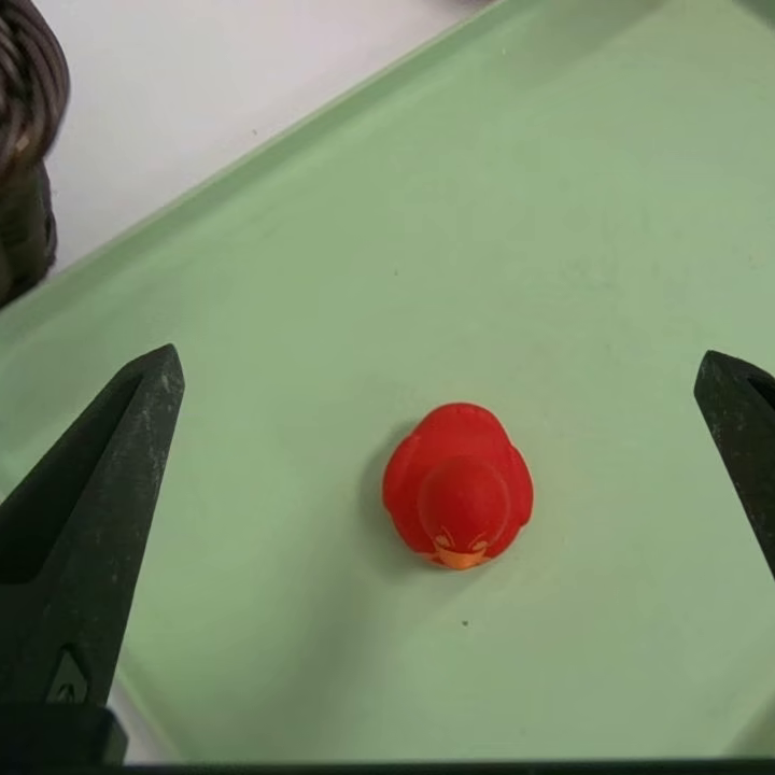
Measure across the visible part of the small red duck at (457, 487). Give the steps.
True size ≈ 4.4 cm
Endpoints: (395, 526), (517, 451)
Size in pixels = √((517 - 395)² + (526 - 451)²) = 143 px
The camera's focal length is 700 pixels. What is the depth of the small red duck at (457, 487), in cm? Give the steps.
Distance = focal length · true size / size in pixels = 700 · 4.4 / 143 = 21.5 cm
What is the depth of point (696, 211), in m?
0.280
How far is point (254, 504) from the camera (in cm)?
23.1
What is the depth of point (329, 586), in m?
0.222
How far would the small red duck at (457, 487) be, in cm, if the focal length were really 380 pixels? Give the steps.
Distance = focal length · true size / size in pixels = 380 · 4.4 / 143 = 11.7 cm
